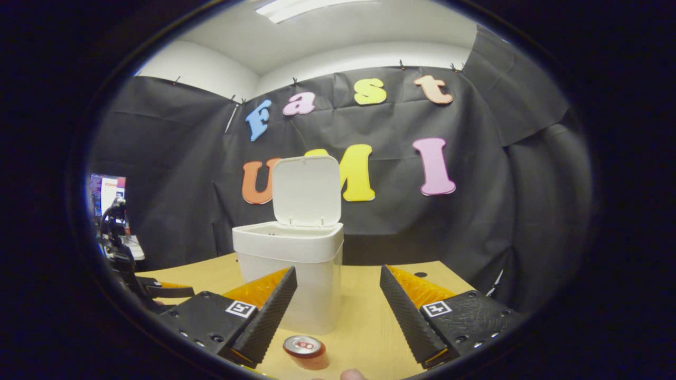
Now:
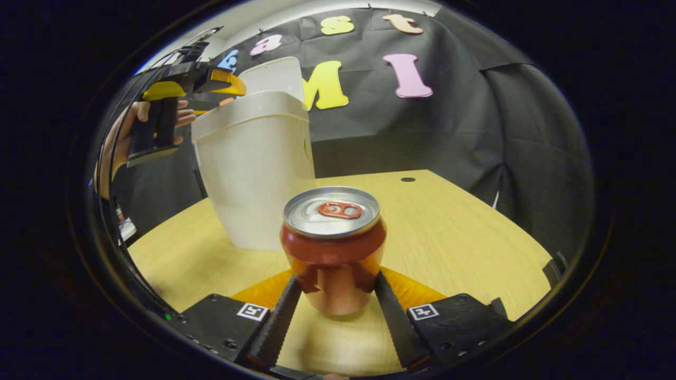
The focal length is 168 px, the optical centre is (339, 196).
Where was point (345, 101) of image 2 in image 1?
[372, 196]
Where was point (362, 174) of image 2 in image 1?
[378, 266]
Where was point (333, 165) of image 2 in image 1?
[355, 257]
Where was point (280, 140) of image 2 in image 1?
[325, 282]
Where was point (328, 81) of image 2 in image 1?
[358, 169]
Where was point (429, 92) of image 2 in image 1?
[452, 187]
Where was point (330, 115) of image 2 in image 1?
[356, 209]
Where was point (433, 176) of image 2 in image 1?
[443, 269]
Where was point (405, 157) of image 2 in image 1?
[421, 252]
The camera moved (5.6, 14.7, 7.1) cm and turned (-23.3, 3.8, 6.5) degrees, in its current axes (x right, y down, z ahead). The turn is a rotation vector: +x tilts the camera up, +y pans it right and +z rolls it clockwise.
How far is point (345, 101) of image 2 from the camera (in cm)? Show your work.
Same point in image 1: (372, 196)
Lens distortion: too large to triangulate
Depth by eye ≈ 60.4 cm
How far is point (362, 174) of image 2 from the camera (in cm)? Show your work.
Same point in image 1: (378, 266)
Lens distortion: too large to triangulate
Depth by eye ≈ 72.4 cm
